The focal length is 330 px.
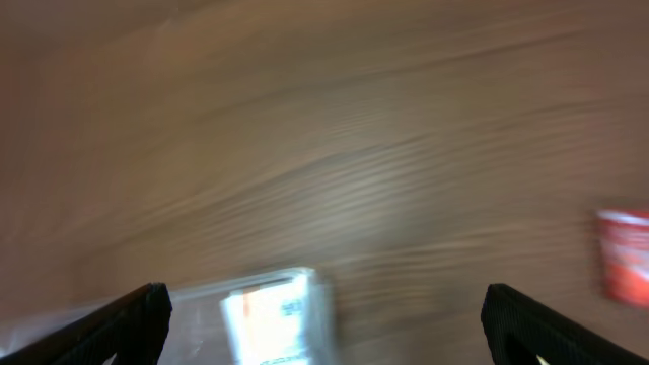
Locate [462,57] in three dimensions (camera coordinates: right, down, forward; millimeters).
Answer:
(172, -151, 399)

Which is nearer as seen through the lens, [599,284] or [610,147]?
[599,284]

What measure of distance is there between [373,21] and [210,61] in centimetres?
22.0

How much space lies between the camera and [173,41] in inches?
17.70

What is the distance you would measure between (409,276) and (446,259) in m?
0.045

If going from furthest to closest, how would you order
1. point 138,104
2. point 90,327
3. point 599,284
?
point 138,104 > point 599,284 > point 90,327

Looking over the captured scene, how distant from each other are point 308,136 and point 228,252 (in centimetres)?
16.8

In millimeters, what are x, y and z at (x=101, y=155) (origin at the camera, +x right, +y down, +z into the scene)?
(-288, -33, 428)

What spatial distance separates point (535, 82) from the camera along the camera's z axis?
38.3 cm

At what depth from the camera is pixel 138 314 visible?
0.080 m

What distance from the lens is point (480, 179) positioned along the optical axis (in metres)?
0.369

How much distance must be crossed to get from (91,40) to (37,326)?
0.385m

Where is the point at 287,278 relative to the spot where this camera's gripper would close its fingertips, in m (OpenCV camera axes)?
(-0.038, 0.075, 0.276)

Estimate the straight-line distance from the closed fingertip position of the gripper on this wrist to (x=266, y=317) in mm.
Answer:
253

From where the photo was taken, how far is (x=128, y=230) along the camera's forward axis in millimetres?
404

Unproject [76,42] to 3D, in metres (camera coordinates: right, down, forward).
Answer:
(-0.351, -0.199, 0.466)

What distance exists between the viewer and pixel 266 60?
1.404 ft

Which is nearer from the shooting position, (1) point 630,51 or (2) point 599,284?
(2) point 599,284

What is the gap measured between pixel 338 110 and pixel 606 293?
34.5 centimetres

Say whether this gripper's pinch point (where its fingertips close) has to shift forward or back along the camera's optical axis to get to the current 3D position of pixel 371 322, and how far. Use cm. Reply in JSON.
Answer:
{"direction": "forward", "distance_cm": 25.8}

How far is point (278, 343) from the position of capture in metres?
0.312

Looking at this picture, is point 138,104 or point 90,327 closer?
point 90,327

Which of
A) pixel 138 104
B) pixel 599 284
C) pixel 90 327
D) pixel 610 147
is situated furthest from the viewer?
pixel 138 104

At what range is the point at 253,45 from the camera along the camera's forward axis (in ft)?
1.425

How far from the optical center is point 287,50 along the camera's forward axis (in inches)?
16.82

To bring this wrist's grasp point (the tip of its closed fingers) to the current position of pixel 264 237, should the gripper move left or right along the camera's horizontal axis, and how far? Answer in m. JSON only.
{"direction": "left", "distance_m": 0.066}
